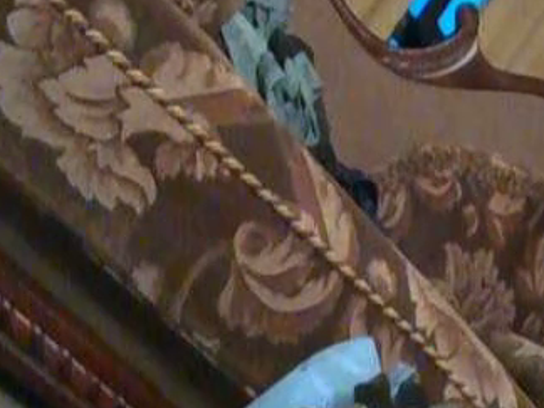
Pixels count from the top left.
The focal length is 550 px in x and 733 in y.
The distance from the camera to point (420, 138) is 157 cm.
The straight-line distance between point (277, 108) and point (420, 138) is 57 cm.
The distance between the camera and point (365, 247) comes out to 69 cm.
The photo places point (277, 108) at a depth of 118 cm.
Seen from the camera, point (368, 163) lies at a depth of 151 cm.
Looking through the camera, point (106, 292) is about 72 cm away.
